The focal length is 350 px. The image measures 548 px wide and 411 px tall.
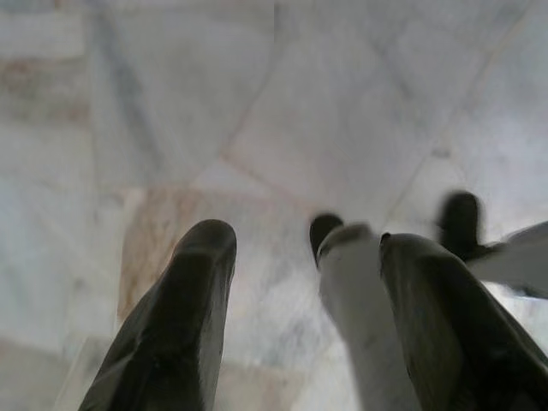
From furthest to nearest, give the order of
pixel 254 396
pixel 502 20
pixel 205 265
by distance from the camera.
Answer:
pixel 254 396
pixel 502 20
pixel 205 265

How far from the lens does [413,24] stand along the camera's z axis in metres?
0.588

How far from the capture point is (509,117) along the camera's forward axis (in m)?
0.593

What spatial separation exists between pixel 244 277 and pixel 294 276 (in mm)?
96

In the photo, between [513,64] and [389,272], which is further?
[513,64]

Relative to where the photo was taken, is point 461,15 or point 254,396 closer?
point 461,15

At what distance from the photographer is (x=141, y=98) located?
62.2 cm

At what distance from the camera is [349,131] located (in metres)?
0.608

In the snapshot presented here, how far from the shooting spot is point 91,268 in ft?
2.140

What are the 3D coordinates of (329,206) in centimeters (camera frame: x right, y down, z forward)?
(8.8, -0.1, 62.2)

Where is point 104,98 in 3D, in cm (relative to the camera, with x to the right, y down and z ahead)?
(-32.0, -20.0, 62.6)

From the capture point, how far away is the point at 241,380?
0.677m

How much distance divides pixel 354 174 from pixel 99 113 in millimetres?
474

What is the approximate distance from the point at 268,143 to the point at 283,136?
1.17 inches

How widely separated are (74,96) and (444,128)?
0.664 m

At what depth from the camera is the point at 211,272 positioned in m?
0.070

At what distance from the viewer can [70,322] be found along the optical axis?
66.7cm

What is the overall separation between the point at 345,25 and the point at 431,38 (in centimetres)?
14.7

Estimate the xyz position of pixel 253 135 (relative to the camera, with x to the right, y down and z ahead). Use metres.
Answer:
(-0.046, -0.127, 0.614)

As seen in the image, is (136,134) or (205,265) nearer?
(205,265)

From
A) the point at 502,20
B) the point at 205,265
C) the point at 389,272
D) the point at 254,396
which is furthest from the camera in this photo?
the point at 254,396

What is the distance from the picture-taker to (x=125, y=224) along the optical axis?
2.115 ft

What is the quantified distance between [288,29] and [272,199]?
298mm
